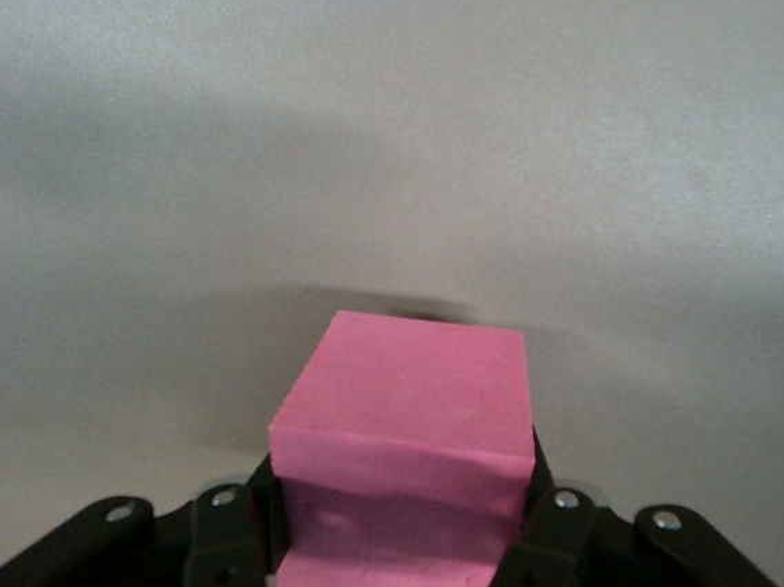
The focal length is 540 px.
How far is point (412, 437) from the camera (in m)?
0.120
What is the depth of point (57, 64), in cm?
18.3
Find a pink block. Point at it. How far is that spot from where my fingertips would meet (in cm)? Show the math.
Where the fingertips would meet: at (411, 465), depth: about 16.4 cm
Pink block: at (403, 429), depth: about 12.2 cm
Forward = object depth - fingertip depth = 12.2 - 16.4 = -4.2 cm
Right of the fingertips: about 0.1 cm
Down from the fingertips: about -2.4 cm
Distance = sqrt(forward^2 + right^2 + down^2) = sqrt((-4.2)^2 + 0.1^2 + (-2.4)^2) = 4.8 cm
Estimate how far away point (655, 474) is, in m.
0.218
